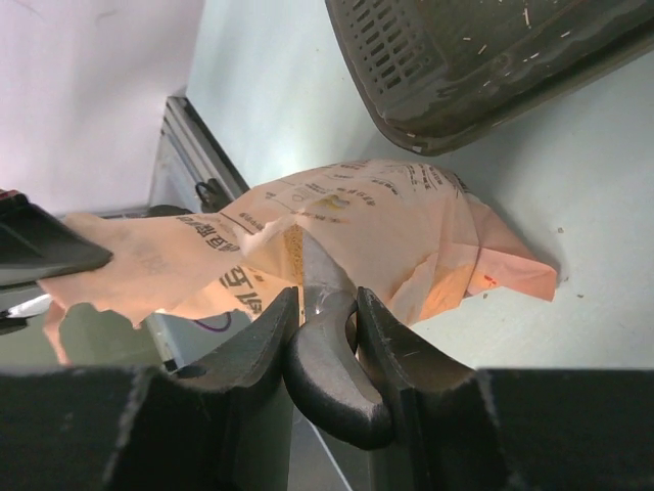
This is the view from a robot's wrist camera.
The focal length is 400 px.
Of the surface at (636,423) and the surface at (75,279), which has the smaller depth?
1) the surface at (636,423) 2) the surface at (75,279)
1) the surface at (636,423)
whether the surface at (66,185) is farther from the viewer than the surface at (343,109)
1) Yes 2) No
1) Yes
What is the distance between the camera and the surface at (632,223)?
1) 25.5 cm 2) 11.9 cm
1) 25.5 cm
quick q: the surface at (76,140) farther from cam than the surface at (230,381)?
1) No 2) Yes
2) Yes
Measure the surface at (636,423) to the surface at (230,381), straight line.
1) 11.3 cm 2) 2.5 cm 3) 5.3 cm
3) 5.3 cm
